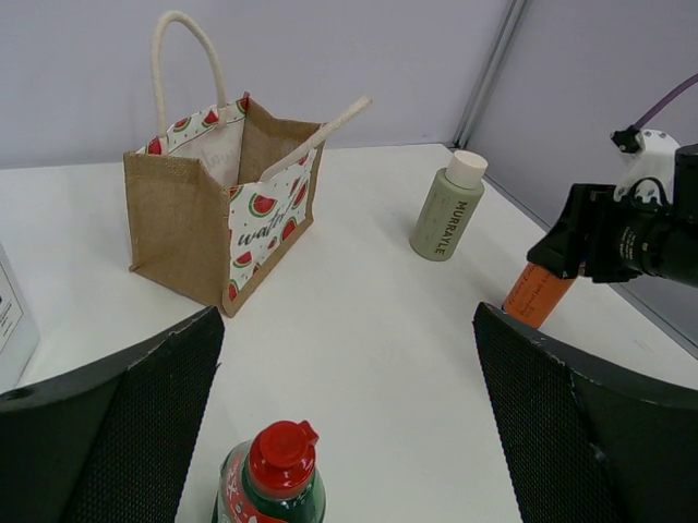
The longest side of the beige-olive plastic bottle at column 442, row 218 is approximately 16.1 cm.
The segment joining the beige-olive plastic bottle at column 442, row 218 and the orange plastic bottle at column 537, row 295 has a length of 15.7 cm.
Between the white table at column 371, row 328 and the brown boxy canvas bag, the nearer to the camera turns out to be the brown boxy canvas bag.
For the beige-olive plastic bottle at column 442, row 218, the width is 6.5 cm.
